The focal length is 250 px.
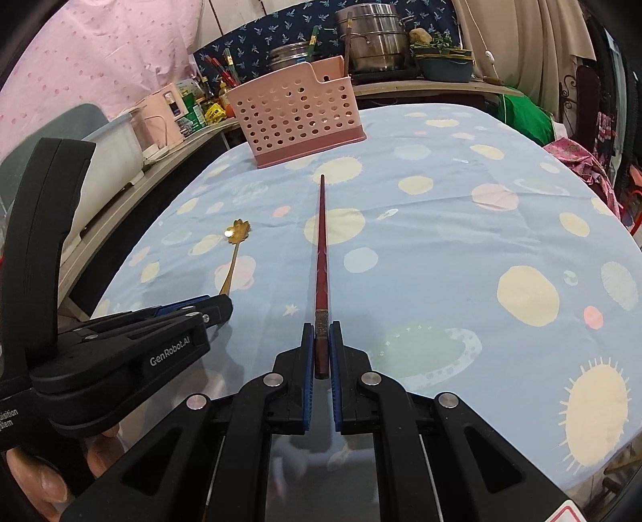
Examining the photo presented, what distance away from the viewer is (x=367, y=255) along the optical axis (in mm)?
177

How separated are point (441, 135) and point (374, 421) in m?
0.37

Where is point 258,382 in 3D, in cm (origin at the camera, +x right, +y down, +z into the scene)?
(-2.1, 3.6, 7.3)

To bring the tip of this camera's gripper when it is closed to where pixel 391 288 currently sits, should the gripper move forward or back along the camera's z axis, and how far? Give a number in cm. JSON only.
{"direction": "forward", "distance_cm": 2.3}

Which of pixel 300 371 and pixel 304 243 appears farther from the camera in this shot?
pixel 304 243

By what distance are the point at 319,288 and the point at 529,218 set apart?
18.3cm

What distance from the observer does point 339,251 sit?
18.9cm

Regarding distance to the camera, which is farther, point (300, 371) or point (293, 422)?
point (300, 371)

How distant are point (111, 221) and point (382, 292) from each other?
0.46 metres

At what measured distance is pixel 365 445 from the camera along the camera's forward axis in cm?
9.3

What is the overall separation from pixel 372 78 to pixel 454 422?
1.07 meters

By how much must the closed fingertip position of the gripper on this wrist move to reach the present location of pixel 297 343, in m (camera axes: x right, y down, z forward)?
(-0.016, 0.007, 0.015)

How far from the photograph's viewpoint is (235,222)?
25.3 cm

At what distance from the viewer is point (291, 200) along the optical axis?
26.6 cm

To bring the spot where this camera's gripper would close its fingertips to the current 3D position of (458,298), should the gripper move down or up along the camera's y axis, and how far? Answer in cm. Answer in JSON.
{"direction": "up", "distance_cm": 1.9}

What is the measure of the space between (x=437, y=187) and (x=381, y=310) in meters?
0.14

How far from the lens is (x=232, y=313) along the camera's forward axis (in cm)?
17.4

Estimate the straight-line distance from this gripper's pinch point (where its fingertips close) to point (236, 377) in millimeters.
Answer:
62

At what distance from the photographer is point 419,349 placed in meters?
0.12

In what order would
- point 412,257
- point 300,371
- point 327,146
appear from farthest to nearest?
point 327,146
point 412,257
point 300,371

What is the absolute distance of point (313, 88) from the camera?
288 millimetres

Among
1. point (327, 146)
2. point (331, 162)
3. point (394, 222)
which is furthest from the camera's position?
point (327, 146)

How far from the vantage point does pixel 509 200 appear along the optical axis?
0.17 m

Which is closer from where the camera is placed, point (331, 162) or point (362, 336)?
point (362, 336)

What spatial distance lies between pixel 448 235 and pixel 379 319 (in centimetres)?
8.5

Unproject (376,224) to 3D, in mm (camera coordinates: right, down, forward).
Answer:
(44, -37, 199)

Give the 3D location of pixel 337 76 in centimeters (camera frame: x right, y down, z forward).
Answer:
(2.4, -31.5, 31.6)
